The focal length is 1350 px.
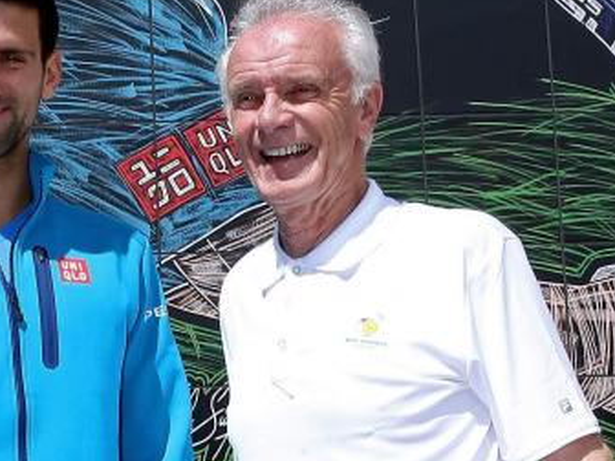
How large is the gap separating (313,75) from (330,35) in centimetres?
8

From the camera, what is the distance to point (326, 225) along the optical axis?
2424mm

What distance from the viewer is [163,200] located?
28.0 feet

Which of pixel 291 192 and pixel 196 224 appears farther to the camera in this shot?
pixel 196 224

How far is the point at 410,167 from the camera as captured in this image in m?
8.63

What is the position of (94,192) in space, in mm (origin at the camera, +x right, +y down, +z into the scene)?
(-1352, -238, 8545)

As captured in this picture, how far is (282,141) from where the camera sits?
2.37 metres

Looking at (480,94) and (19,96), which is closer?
(19,96)

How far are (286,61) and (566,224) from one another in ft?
21.5

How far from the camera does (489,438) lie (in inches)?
86.9

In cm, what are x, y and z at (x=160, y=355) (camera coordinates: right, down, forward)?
(-28, 24, 260)

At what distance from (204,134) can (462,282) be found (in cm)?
648

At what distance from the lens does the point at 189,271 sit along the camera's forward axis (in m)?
8.51

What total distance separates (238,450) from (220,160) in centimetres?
620

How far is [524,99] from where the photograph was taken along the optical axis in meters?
8.68

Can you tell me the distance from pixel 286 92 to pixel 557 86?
6.57m

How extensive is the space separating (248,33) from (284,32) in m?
0.09

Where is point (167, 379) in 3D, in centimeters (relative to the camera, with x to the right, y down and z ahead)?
(-27, 29, 260)

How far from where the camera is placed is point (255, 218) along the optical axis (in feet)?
27.9

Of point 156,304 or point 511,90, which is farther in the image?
point 511,90

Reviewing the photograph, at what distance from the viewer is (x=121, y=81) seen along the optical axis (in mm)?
8558

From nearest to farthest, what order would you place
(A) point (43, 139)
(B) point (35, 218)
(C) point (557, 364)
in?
1. (C) point (557, 364)
2. (B) point (35, 218)
3. (A) point (43, 139)

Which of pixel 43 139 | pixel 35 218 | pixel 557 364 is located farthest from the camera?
pixel 43 139
